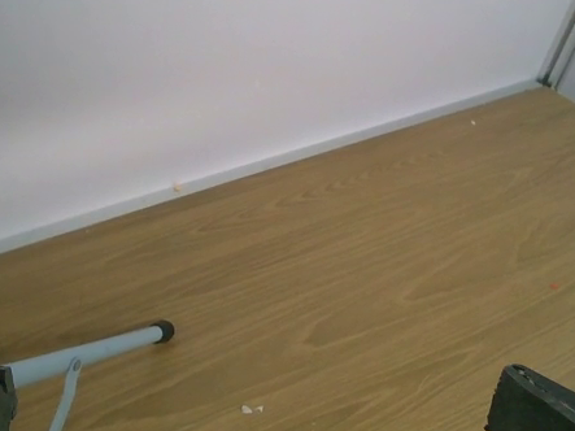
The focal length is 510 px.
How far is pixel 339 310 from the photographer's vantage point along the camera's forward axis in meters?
0.479

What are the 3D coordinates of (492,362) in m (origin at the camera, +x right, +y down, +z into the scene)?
(0.176, 0.127, 0.453)

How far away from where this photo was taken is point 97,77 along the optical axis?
467 millimetres

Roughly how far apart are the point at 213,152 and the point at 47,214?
200mm

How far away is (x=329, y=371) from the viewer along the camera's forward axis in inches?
17.06

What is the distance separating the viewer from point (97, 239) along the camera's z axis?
519mm

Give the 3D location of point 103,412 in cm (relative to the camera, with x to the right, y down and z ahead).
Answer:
(-14.6, 15.6, 39.0)

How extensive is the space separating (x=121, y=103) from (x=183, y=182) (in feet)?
0.442

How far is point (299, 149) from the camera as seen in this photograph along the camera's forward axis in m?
0.656

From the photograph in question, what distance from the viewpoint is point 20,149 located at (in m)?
0.472

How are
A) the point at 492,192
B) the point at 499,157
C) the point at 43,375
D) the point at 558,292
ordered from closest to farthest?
the point at 43,375 → the point at 558,292 → the point at 492,192 → the point at 499,157

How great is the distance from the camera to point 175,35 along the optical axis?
0.482m

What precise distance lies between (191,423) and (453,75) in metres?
0.587

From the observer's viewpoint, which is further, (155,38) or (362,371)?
(155,38)

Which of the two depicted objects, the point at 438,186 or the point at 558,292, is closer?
the point at 558,292

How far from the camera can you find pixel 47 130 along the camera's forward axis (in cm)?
47.4

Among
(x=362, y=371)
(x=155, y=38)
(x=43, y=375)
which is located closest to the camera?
(x=43, y=375)

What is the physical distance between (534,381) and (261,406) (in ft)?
1.147

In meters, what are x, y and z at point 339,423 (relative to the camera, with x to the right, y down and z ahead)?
(0.040, 0.164, 0.403)

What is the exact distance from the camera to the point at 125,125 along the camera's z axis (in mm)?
516

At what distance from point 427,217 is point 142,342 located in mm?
344

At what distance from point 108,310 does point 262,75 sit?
30.0 centimetres
